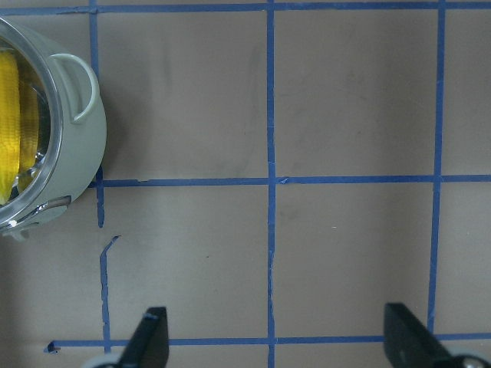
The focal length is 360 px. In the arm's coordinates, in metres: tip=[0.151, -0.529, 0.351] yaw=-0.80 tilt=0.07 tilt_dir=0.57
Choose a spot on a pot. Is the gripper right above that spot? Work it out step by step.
Pot: at (80, 152)
Going straight down, the gripper lands at: (254, 218)
Error right in the picture: about -0.199 m
Error up in the picture: about 0.091 m
Picture right, in the arm's axes = (cos(yaw), sin(yaw)) = (cos(-0.80), sin(-0.80)) = (0.697, -0.717)
Picture up, in the arm's axes = (-sin(yaw), cos(yaw)) = (0.717, 0.697)
Move = error right * picture right + error up * picture up = -0.199 * (0.697, -0.717) + 0.091 * (0.717, 0.697) = (-0.073, 0.206) m
New position = tip + move = (0.151, -0.529) + (-0.073, 0.206) = (0.078, -0.323) m
Distance to move = sqrt((-0.073)^2 + 0.206^2) = 0.219 m
Lined up (within 0.02 m)? 0.219 >= 0.02, so no
